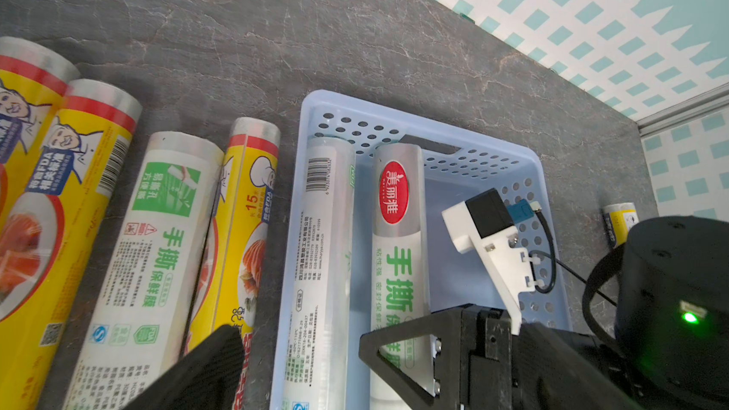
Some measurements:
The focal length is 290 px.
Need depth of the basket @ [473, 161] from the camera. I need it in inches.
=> approximately 12.2 inches
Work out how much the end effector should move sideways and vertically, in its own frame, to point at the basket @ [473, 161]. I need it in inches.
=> 4.2 inches to the right, 1.4 inches down
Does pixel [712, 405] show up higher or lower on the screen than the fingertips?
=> lower
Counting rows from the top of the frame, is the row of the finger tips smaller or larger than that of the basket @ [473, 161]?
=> larger
